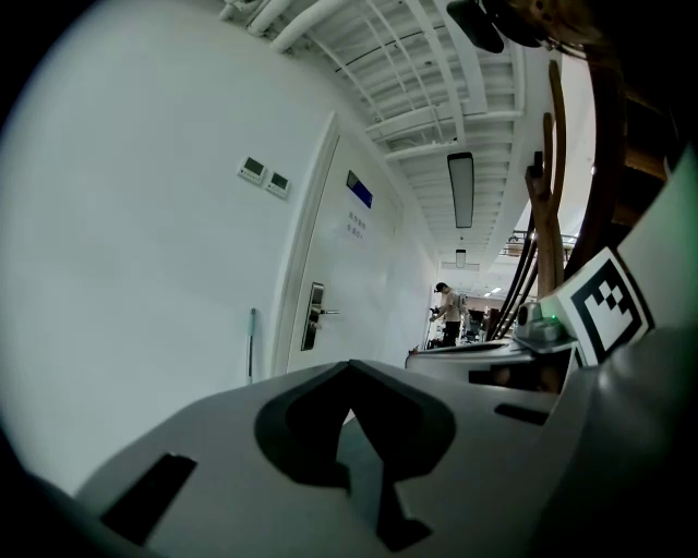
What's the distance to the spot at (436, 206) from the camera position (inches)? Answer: 86.2 in
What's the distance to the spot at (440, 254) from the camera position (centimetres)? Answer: 413.9 cm
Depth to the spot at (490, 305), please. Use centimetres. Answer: 454.9 cm
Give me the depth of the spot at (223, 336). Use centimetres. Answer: 46.8 cm
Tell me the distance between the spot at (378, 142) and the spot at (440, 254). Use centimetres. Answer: 375.3 cm
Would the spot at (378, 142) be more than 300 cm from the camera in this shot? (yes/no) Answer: no
